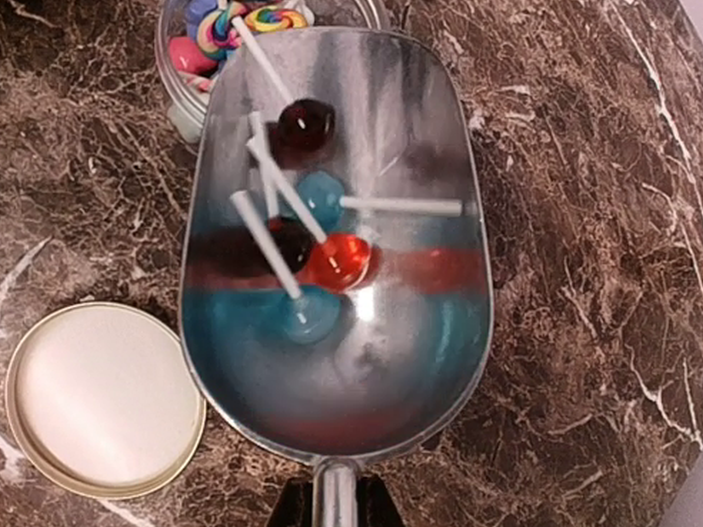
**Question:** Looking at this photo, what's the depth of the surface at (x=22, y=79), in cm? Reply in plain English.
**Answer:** The surface at (x=22, y=79) has a depth from the camera of 16.8 centimeters.

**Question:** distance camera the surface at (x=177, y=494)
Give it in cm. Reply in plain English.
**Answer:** Seen from the camera, the surface at (x=177, y=494) lies at a depth of 19.5 centimeters.

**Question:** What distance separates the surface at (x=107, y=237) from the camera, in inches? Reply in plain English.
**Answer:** From where the picture was taken, the surface at (x=107, y=237) is about 7.3 inches away.

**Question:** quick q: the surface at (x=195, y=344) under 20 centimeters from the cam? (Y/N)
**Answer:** Y

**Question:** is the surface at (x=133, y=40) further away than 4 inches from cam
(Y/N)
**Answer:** Y

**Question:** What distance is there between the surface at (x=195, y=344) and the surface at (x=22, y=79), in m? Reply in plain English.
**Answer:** The real-world distance between the surface at (x=195, y=344) and the surface at (x=22, y=79) is approximately 0.167 meters.

